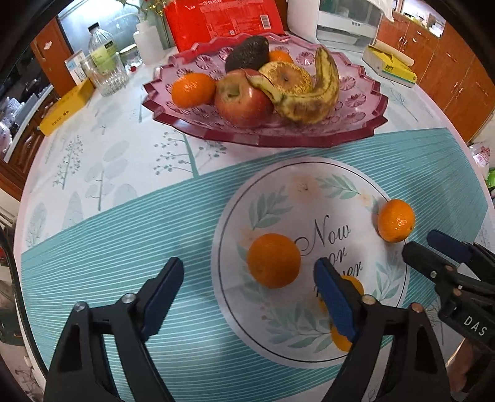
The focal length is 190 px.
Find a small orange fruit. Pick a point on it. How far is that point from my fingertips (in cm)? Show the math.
Where the fingertips would meet: pixel (245, 259), depth ≈ 13.1 cm
Small orange fruit: pixel (274, 257), depth ≈ 12.1 cm
Ahead = object depth - fingertip depth = 12.1 - 13.1 = -1.0 cm
Right of the fingertips ≈ 1.9 cm
Down from the fingertips ≈ -0.4 cm
Straight-line distance = sqrt(ahead^2 + right^2 + down^2) = sqrt((-1.0)^2 + 1.9^2 + (-0.4)^2) = 2.2 cm
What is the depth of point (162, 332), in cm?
12.8
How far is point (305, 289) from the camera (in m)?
0.14
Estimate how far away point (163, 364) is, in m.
0.12
